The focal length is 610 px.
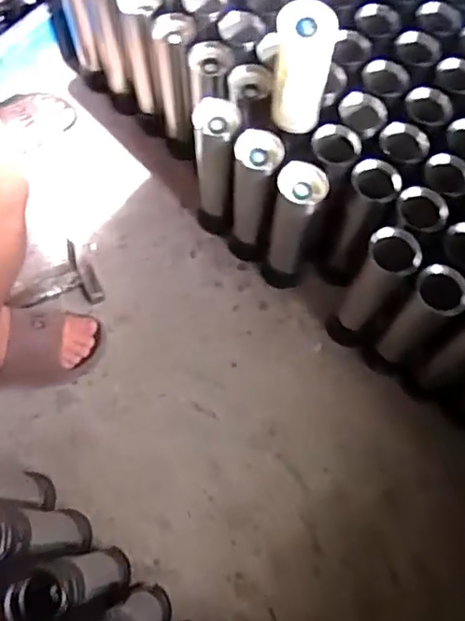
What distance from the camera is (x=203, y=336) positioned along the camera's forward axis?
40.79 inches

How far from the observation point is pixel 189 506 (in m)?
0.938

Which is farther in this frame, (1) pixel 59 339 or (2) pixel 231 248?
(2) pixel 231 248

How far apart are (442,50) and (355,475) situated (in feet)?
2.159

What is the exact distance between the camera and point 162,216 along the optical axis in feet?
3.645

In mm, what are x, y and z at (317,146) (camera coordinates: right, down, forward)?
(120, -234, 847)

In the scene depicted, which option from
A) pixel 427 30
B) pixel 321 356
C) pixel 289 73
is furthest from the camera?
pixel 321 356

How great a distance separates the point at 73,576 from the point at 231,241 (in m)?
0.591

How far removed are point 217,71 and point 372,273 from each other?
382 mm

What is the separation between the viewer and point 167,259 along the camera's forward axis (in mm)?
1079

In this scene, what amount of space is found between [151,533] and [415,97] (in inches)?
29.49

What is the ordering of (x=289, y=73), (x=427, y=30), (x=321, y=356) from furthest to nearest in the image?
(x=321, y=356) → (x=427, y=30) → (x=289, y=73)

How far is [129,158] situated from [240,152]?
1.238ft

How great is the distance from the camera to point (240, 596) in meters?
0.889

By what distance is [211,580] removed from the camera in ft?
2.936

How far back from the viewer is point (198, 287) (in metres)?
1.058

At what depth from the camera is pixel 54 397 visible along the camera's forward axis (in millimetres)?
991

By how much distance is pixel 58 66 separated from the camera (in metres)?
1.175

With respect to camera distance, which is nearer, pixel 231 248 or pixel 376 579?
pixel 376 579

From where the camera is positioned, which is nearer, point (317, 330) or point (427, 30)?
point (427, 30)

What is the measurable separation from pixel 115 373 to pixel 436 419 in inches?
20.65

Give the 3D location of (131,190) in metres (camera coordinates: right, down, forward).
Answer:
(-0.190, -0.225, 1.134)

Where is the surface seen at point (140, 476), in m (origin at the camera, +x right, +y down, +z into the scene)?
(-0.140, 0.254, 0.959)
